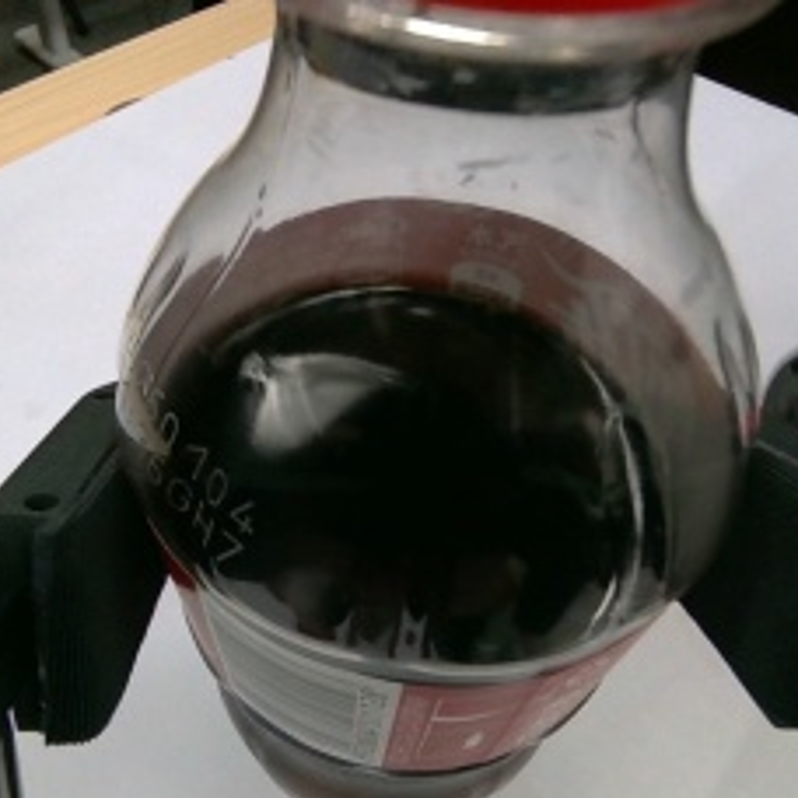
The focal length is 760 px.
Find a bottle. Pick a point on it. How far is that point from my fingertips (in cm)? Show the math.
Where the fingertips would meet: at (421, 434), depth ≈ 11.2 cm
Bottle: at (439, 390), depth ≈ 6.8 cm
Ahead = object depth - fingertip depth = 6.8 - 11.2 = -4.4 cm
Right of the fingertips ≈ -0.2 cm
Down from the fingertips ≈ -0.5 cm
Distance = √(ahead² + right² + down²) = √((-4.4)² + (-0.2)² + (-0.5)²) = 4.4 cm
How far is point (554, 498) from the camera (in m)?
0.070
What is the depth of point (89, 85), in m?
0.455
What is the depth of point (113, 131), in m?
0.394
